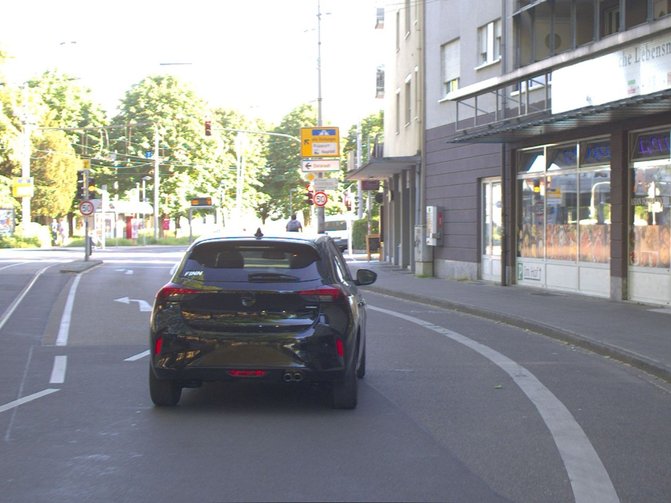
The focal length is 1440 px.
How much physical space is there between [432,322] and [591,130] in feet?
20.4

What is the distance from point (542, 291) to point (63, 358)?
1534cm

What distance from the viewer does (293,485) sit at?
8469 mm

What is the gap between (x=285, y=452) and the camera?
972 centimetres

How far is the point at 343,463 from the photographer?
9.44 m

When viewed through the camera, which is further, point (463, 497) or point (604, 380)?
point (604, 380)

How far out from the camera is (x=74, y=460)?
9366mm

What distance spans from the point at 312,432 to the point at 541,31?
22.2 metres

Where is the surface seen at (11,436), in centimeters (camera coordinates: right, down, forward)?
(-235, 133, 1041)

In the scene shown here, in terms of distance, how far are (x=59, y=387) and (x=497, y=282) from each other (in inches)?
837

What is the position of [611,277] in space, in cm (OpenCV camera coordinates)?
(512, 47, 2677)

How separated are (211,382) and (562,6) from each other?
2236 cm

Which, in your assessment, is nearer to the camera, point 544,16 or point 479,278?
point 544,16

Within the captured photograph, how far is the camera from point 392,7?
56410mm

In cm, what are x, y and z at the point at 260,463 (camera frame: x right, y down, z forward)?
(-49, 136, 931)

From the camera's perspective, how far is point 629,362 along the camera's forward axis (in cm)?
1686

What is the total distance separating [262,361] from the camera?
10.9 metres

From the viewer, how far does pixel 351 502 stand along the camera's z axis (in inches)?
317

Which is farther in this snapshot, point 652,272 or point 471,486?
point 652,272

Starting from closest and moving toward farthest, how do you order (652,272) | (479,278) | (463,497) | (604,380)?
(463,497), (604,380), (652,272), (479,278)

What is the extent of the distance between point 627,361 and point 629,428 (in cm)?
602

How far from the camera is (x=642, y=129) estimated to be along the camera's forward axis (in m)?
24.9

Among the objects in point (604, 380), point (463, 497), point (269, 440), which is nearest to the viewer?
point (463, 497)
